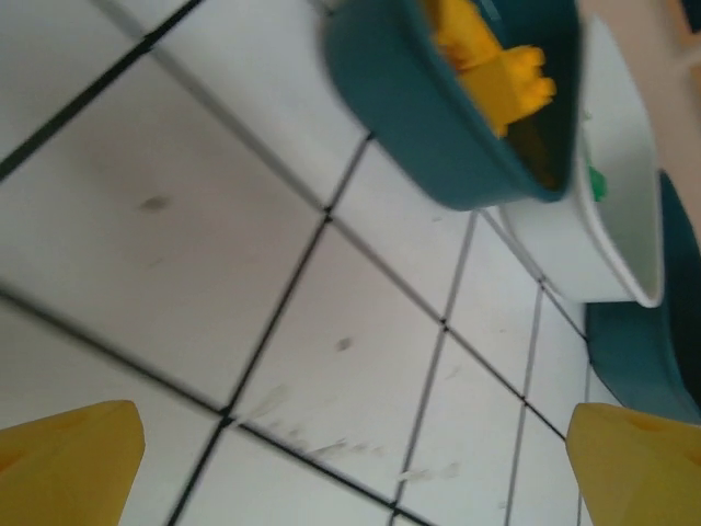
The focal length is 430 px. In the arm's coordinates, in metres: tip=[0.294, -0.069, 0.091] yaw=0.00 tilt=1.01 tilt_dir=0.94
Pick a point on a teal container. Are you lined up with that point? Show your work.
Teal container: at (390, 76)
Spot straight below the gripper: (197, 413)
Error right in the picture ≈ 0.055 m
Error up in the picture ≈ 0.145 m
Picture right, in the arm's axes = (cos(yaw), sin(yaw)) = (cos(0.00), sin(0.00)) = (1.000, 0.000)
Picture up, in the arm's axes = (-sin(yaw), cos(yaw)) = (0.000, 1.000)
Move = error right * picture right + error up * picture up = 0.055 * (1.000, 0.000) + 0.145 * (0.000, 1.000) = (0.055, 0.145) m
Target = tip + move = (0.294, -0.069) + (0.055, 0.145) = (0.349, 0.076) m
Distance to move = sqrt(0.055^2 + 0.145^2) = 0.155 m
Lined up (within 0.02 m)? 0.155 >= 0.02, so no
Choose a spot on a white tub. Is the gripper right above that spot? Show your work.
White tub: at (597, 251)
Spot straight below the gripper: (197, 413)
Error right in the picture ≈ 0.241 m
Error up in the picture ≈ 0.099 m
Picture right, in the arm's axes = (cos(yaw), sin(yaw)) = (cos(0.00), sin(0.00)) = (1.000, 0.000)
Picture up, in the arm's axes = (-sin(yaw), cos(yaw)) = (0.000, 1.000)
Move = error right * picture right + error up * picture up = 0.241 * (1.000, 0.000) + 0.099 * (0.000, 1.000) = (0.241, 0.099) m
Target = tip + move = (0.294, -0.069) + (0.241, 0.099) = (0.535, 0.030) m
Distance to move = sqrt(0.241^2 + 0.099^2) = 0.261 m
Lined up (within 0.02 m)? 0.261 >= 0.02, so no
